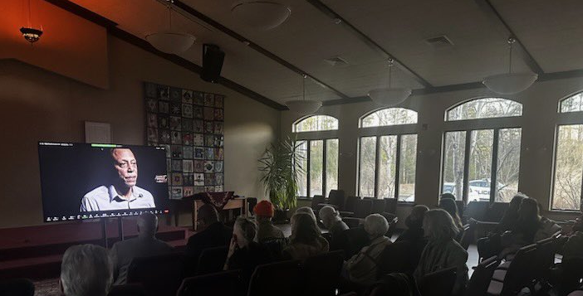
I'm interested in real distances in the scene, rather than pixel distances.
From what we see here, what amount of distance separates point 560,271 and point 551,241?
322 mm

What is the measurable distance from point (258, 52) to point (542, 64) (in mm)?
5357

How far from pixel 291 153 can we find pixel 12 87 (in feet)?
21.2

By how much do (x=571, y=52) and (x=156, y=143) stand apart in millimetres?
8091

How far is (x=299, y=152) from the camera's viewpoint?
10.6m

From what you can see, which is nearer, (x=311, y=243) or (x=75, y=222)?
(x=311, y=243)

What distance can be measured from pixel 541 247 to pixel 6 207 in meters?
7.66

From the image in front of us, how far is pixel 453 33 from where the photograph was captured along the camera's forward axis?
18.3 feet

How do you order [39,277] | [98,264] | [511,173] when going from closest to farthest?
[98,264]
[39,277]
[511,173]

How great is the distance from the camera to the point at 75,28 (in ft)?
21.5

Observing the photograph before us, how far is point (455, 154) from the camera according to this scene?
311 inches

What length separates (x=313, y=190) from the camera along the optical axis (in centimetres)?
1042

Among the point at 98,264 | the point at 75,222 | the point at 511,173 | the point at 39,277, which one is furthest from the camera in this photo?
the point at 511,173

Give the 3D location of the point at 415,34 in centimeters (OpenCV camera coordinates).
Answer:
(205, -188, 575)

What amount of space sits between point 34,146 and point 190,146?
314cm

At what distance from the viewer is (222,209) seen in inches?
329

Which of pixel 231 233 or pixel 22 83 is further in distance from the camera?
pixel 22 83

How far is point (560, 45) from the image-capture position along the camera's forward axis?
554cm

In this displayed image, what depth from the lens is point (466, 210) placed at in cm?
686

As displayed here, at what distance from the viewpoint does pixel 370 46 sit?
6327 mm

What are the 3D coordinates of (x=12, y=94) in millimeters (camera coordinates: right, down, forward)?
(-4851, -923, 5961)

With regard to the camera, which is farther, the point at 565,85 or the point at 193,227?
the point at 193,227

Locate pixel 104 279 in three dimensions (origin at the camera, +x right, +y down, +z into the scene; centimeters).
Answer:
(-82, 57, 151)
